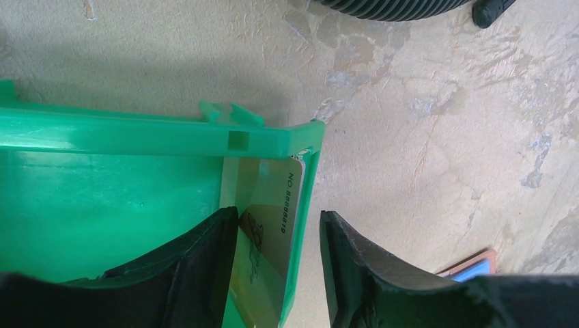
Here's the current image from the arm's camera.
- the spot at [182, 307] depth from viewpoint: 2.9 inches
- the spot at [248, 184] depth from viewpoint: 5.6 inches
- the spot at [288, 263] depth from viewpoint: 4.7 inches
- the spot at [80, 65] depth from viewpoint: 5.4 inches
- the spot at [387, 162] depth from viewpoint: 8.7 inches
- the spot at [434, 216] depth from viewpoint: 10.1 inches
